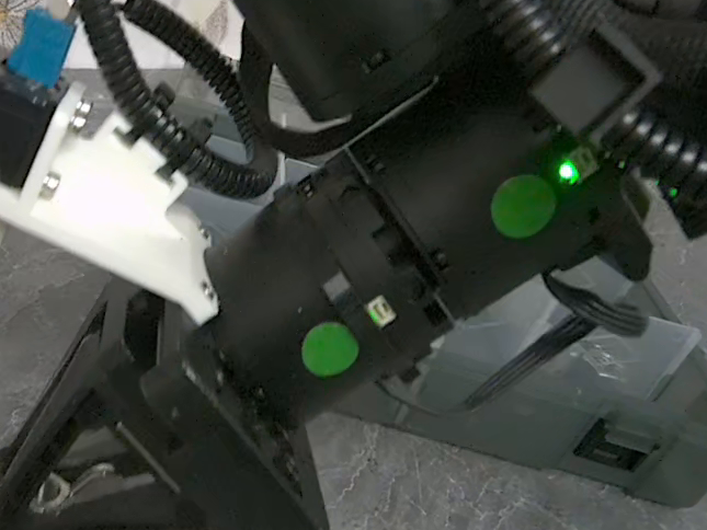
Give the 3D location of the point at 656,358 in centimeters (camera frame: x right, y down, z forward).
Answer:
(14.2, 4.3, 43.1)

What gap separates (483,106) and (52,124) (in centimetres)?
9.5

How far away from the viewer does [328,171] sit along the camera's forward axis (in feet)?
0.62

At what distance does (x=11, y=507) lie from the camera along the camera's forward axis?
0.21 meters

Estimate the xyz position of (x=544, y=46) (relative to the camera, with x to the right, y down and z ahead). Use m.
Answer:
(0.032, -0.038, 0.148)

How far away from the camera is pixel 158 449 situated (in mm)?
175

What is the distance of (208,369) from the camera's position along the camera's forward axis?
176 mm

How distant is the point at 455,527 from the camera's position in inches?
13.23

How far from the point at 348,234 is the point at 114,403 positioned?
6.9 centimetres

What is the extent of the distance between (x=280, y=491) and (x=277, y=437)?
0.01 meters

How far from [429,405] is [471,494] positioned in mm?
39

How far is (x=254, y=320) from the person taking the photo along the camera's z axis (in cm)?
18.5

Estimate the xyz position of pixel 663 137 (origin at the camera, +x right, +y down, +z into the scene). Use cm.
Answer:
(5.3, -2.2, 15.4)

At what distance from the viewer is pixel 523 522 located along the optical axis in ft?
1.16

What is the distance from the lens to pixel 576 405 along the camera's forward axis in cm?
35.8

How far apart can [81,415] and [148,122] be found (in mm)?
79

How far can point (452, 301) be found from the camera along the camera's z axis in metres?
0.18

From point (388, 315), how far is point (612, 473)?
240 millimetres
